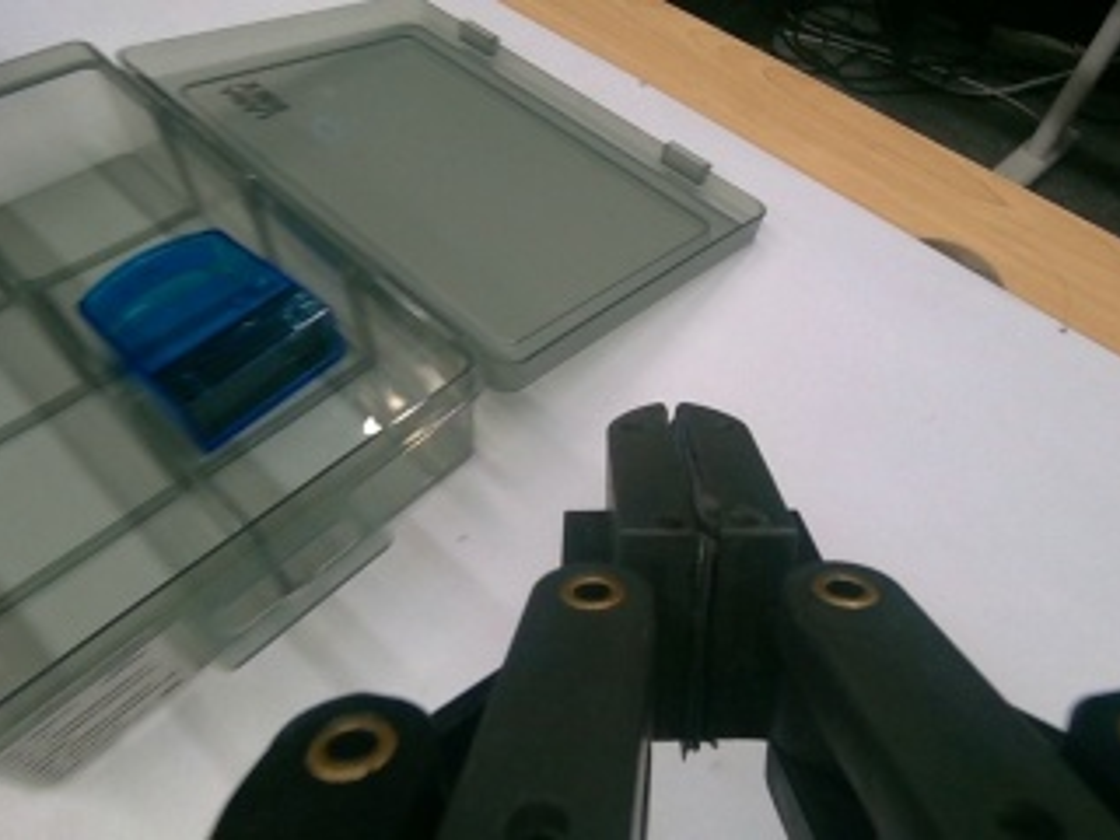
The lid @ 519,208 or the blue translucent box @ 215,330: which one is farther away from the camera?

The lid

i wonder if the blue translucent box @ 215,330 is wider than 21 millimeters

Yes

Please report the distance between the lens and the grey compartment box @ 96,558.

193 millimeters

